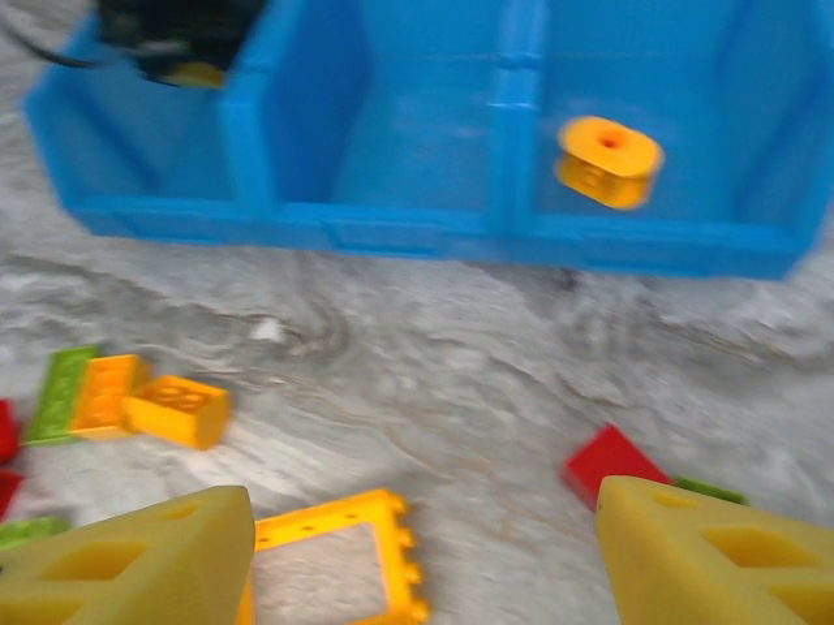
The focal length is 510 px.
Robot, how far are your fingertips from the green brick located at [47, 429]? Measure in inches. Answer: 12.9
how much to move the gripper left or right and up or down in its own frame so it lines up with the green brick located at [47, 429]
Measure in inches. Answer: left by 9.2, down by 5.1
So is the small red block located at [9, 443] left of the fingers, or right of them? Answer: left
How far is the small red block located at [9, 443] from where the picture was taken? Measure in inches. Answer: 12.1
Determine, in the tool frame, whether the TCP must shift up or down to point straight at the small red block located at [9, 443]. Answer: down
